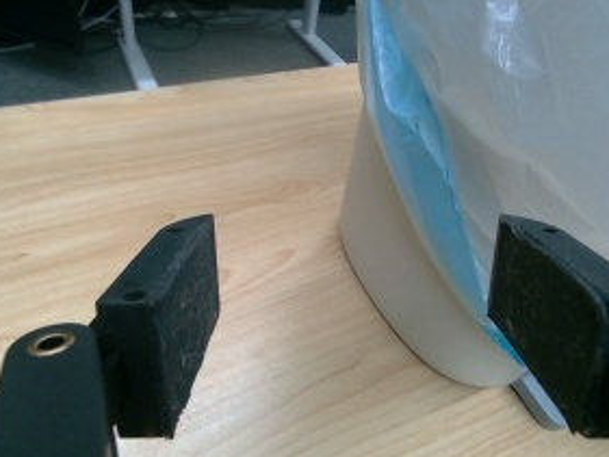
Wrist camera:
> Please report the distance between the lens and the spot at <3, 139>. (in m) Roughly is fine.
Roughly 0.38 m from the viewpoint.
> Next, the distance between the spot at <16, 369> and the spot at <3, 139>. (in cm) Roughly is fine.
Straight line: 39 cm.
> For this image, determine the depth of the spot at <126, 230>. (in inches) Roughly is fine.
Close to 13 in.
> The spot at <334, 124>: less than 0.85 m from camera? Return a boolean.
True
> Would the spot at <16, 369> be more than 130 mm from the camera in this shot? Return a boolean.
False
